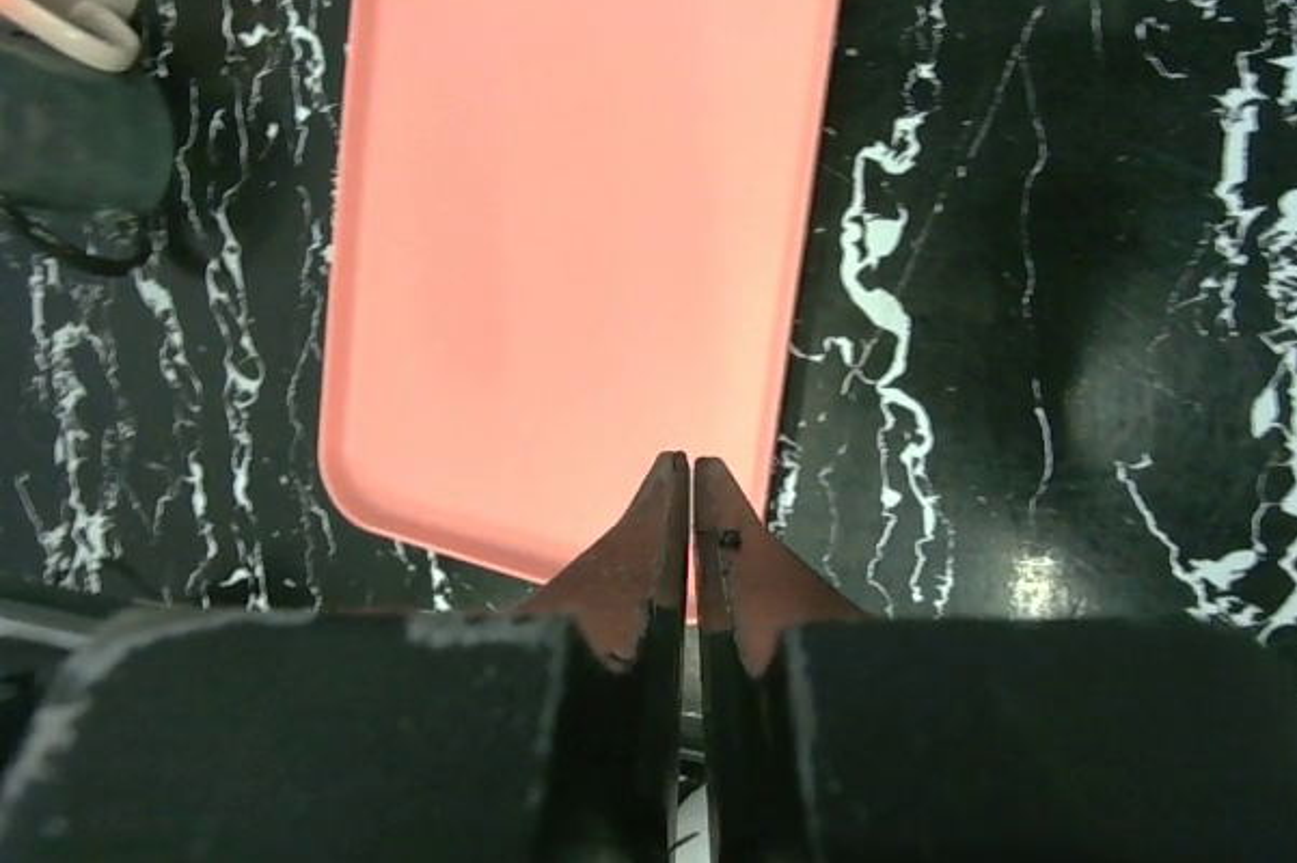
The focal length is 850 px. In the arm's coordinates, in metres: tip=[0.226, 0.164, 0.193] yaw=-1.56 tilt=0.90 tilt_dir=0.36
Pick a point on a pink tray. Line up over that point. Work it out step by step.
Pink tray: pixel (592, 18)
Spot straight below the gripper: (887, 393)
Gap right in the image ≈ -0.118 m
Gap up in the image ≈ 0.151 m
Image right, in the arm's axes = (cos(yaw), sin(yaw)) = (cos(-1.56), sin(-1.56)) = (0.011, -1.000)
Image up, in the arm's axes = (-sin(yaw), cos(yaw)) = (1.000, 0.011)
Move = gap right · image right + gap up · image up = -0.118 · (0.011, -1.000) + 0.151 · (1.000, 0.011) = (0.150, 0.120) m
Goal = tip + move = (0.226, 0.164) + (0.150, 0.120) = (0.376, 0.284) m
Length of the move = √(0.150² + 0.120²) = 0.192 m
Lined up before the move (within 0.02 m)? 0.192 ≥ 0.02, so no
